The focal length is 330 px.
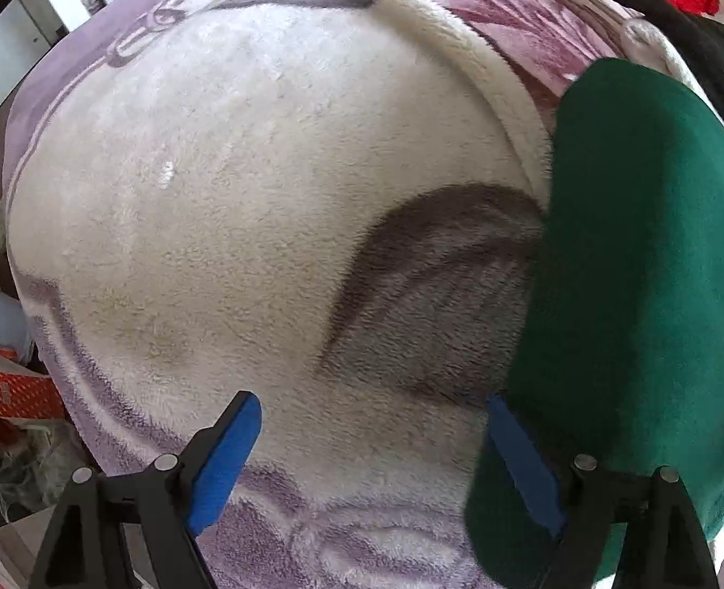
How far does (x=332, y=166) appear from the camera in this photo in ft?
0.503

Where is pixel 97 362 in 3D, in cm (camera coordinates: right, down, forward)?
(-14.7, 3.7, 13.4)

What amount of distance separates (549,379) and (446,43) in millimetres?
202

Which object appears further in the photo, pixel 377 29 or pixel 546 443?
pixel 377 29

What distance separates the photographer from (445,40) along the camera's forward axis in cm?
15.7

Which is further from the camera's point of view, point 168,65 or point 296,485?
point 168,65

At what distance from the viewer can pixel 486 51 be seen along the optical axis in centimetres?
15.2

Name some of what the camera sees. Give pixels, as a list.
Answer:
- green garment (655, 282)

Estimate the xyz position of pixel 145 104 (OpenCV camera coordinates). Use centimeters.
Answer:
(-15.3, -13.2, 16.2)

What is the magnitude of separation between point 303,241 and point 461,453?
12.2 cm

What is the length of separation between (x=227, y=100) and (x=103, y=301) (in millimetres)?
137

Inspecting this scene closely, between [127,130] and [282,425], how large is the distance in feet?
0.695

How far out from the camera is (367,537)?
0.124 metres

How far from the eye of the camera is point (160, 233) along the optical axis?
146mm

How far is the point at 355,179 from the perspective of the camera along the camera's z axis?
0.152 meters

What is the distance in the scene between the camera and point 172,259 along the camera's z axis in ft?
0.473

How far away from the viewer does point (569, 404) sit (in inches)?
3.66
